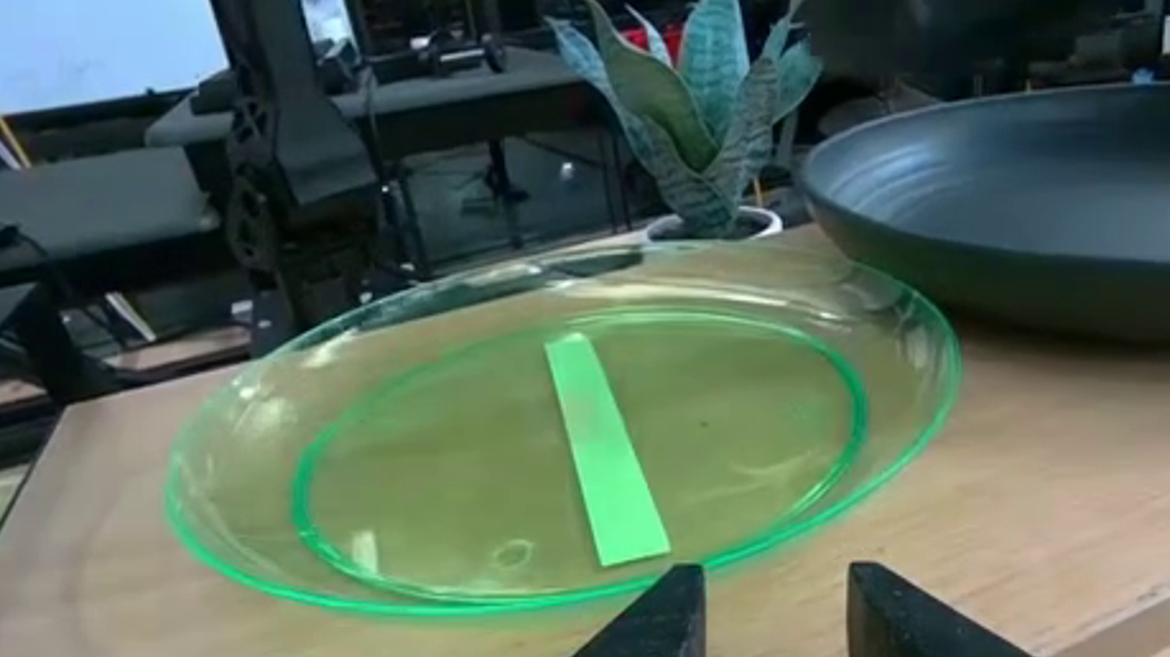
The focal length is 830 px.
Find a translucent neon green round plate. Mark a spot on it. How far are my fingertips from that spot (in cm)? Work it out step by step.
Where the fingertips would meet: pixel (785, 595), depth: about 10.9 cm
Translucent neon green round plate: pixel (582, 418), depth: about 19.6 cm
Forward = object depth - fingertip depth = 19.6 - 10.9 = 8.7 cm
Right of the fingertips: about -3.9 cm
Down from the fingertips: about -2.7 cm
Straight-line distance = sqrt(forward^2 + right^2 + down^2) = sqrt(8.7^2 + (-3.9)^2 + (-2.7)^2) = 9.9 cm
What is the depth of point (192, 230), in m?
0.804
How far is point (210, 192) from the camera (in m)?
0.833
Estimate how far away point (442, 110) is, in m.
0.867
